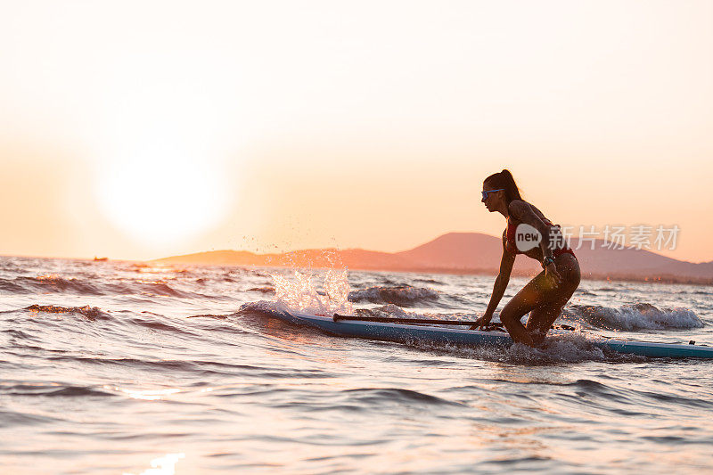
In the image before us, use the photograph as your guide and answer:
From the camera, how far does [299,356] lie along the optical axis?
24.2 feet

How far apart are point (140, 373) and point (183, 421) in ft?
6.07

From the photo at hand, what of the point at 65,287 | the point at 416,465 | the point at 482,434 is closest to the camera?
the point at 416,465

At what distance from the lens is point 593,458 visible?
139 inches

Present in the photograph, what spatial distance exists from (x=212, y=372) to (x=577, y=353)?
4533 millimetres

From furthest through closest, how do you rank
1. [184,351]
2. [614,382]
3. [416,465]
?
1. [184,351]
2. [614,382]
3. [416,465]

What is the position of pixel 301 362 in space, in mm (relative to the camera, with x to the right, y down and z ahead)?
(-576, 1311, 6852)

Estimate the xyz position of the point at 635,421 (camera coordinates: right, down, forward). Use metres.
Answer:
(1.95, 1.29, 4.55)

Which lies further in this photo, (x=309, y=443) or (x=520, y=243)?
(x=520, y=243)

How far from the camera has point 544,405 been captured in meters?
4.87

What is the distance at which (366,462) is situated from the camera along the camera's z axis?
334cm

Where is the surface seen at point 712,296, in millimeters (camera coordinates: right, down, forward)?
(21705, 3586, 39750)

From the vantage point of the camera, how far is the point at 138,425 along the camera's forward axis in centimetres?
391

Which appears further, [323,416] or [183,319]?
[183,319]

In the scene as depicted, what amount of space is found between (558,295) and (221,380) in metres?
3.72

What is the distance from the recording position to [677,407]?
517 cm

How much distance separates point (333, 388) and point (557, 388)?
1.94 m

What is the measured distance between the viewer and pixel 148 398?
4.65m

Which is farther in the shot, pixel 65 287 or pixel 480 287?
pixel 480 287

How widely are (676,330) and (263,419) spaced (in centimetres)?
1290

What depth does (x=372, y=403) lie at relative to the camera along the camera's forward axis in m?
4.72

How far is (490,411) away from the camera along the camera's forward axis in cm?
458

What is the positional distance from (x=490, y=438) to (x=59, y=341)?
5346 millimetres
